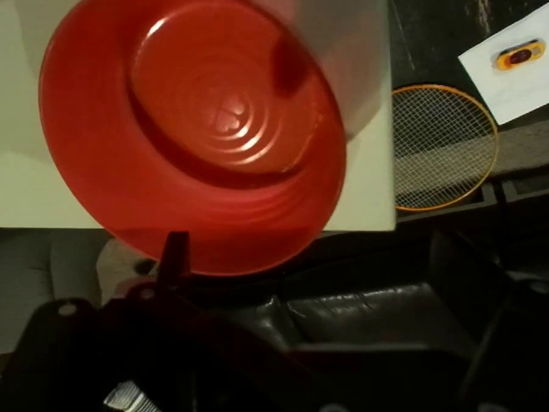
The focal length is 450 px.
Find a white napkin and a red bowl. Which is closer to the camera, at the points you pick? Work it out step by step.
White napkin: pixel (524, 88), depth ≈ 82.4 cm
Red bowl: pixel (192, 128), depth ≈ 21.3 cm
Comparison: 21.3 < 82.4
Closer: red bowl
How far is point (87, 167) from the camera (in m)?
0.204
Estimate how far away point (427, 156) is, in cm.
95.0
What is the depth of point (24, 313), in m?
1.379
